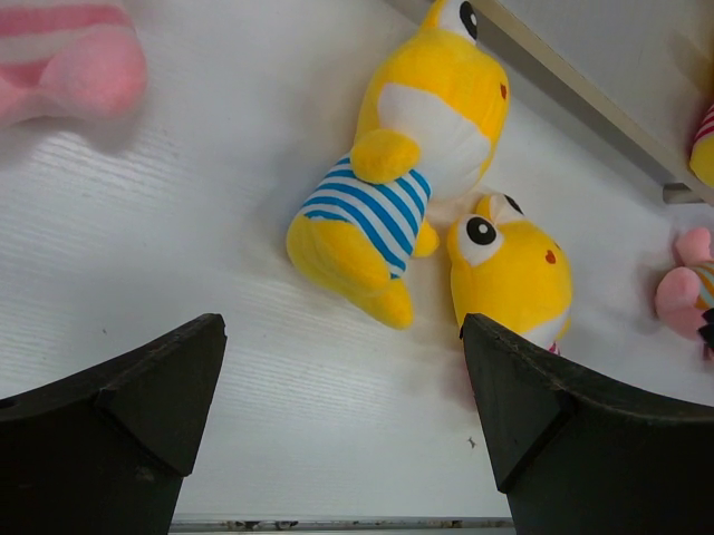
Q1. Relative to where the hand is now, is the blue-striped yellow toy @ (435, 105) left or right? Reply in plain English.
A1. With the gripper as reference, the blue-striped yellow toy @ (435, 105) sits to the right.

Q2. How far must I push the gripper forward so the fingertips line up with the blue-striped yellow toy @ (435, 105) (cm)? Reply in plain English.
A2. The remaining forward travel before the fingers are even with the blue-striped yellow toy @ (435, 105) is 13.9 centimetres.

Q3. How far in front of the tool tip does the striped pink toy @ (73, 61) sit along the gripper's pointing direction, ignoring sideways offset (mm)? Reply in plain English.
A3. The along-axis distance from the fingertips to the striped pink toy @ (73, 61) works out to 93 millimetres.

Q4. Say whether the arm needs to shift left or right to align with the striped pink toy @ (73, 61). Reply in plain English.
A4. From the hand's current position, the striped pink toy @ (73, 61) is to the left.

